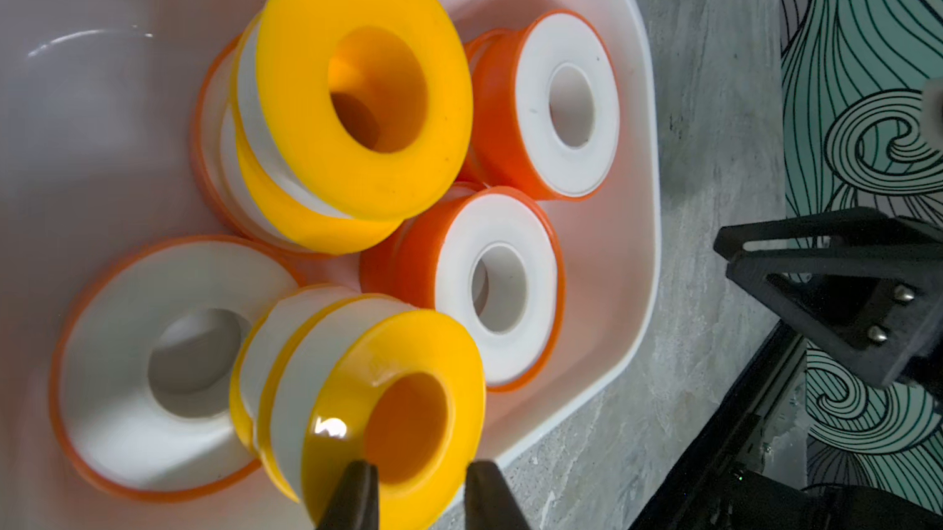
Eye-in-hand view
[request] how much to nudge the hand left or right for the tape located at (147, 437)
(in cm)
[reply] 7.5 centimeters to the left
[request] please estimate depth for the tape located at (147, 437)
(in cm)
[reply] Around 11.5 centimeters
